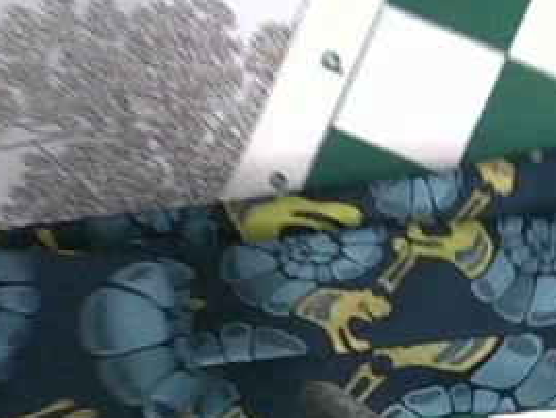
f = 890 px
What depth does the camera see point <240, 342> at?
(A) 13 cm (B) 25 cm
B
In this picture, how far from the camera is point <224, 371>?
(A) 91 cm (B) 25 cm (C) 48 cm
B
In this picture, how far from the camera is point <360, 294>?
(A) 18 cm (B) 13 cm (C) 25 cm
C
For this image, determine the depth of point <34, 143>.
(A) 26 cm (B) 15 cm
A
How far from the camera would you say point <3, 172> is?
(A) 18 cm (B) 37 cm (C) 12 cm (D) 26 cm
D
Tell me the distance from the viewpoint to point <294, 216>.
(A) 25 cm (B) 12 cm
A
